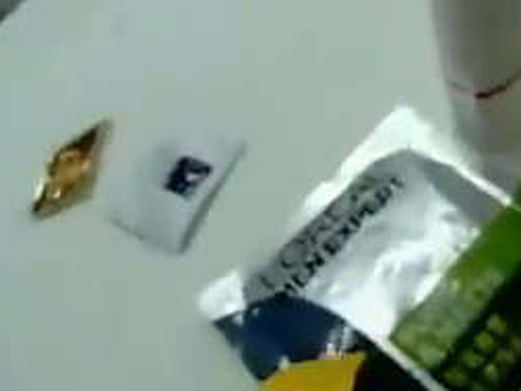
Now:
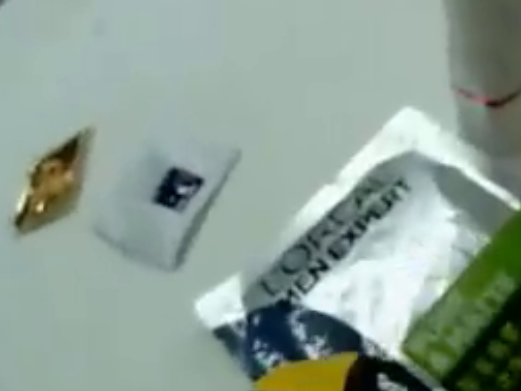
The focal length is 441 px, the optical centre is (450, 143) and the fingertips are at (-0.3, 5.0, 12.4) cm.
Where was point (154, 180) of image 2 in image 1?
[166, 168]
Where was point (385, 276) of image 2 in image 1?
[378, 270]
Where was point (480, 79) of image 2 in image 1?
[469, 73]
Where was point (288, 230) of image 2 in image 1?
[287, 226]
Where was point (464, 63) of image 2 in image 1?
[453, 59]
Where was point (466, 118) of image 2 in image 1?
[459, 114]
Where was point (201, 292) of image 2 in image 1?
[204, 286]
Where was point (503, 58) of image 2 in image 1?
[488, 55]
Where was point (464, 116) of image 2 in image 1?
[457, 112]
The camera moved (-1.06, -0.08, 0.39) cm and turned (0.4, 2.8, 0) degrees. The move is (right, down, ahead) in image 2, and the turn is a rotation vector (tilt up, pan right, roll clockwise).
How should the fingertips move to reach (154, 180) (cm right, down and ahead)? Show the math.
In image 1: (166, 168)
Lens distortion: significant, but it mostly cancels in the depth
Corrected for the turn = (166, 168) rotated by (-0.4, -2.8, 0) degrees = (134, 172)
Shift in x = 134 - 154 = -20 px
Pixels from centre = 134 - 450 = -316 px
Depth = (focal length * move right - pixels from centre * move ahead) / shift = (441 * (-1.06) - (-316) * 0.39) / (-20) = (-467.46 - (-123.24)) / (-20) = -344.22 / (-20) = 17.2 cm
Right of the camera ~ -13.8 cm
Down from the camera ~ 1.8 cm
Offset = (right, down, depth) - fingertips = (-13.8, 1.8, 17.2) - (-0.3, 5.0, 12.4) = (-13.5, -3.2, 4.8) cm
Between the fingers? no
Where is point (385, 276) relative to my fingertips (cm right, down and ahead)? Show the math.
In image 1: (378, 270)
Lens distortion: small
Corrected for the turn = (378, 270) rotated by (-0.4, -2.8, 0) degrees = (356, 275)
Shift in x = 356 - 385 = -29 px
Pixels from centre = 356 - 450 = -94 px
Depth = (focal length * move right - pixels from centre * move ahead) / shift = (441 * (-1.06) - (-94) * 0.39) / (-29) = (-467.46 - (-36.66)) / (-29) = -430.8 / (-29) = 14.9 cm
Right of the camera ~ -2.3 cm
Down from the camera ~ 4.6 cm
Offset = (right, down, depth) - fingertips = (-2.3, 4.6, 14.9) - (-0.3, 5.0, 12.4) = (-2.0, -0.4, 2.5) cm
Between the fingers? no
